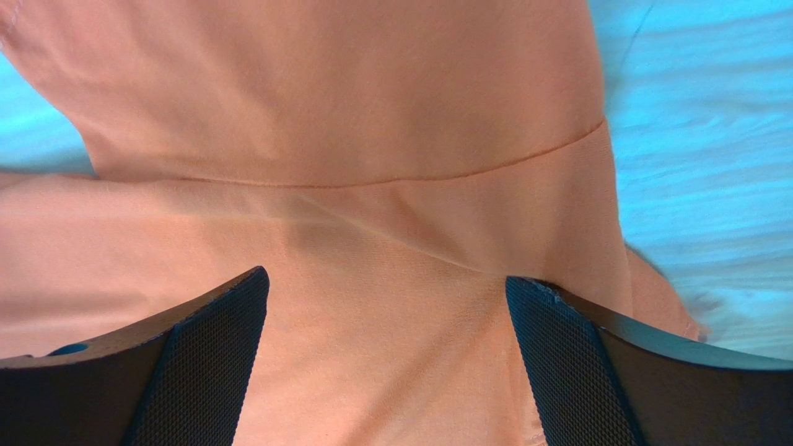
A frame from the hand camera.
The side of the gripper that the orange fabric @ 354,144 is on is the left.
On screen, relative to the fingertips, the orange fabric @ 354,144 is higher.
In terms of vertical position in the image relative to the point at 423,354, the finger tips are further up.
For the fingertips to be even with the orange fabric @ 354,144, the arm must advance 3 cm.
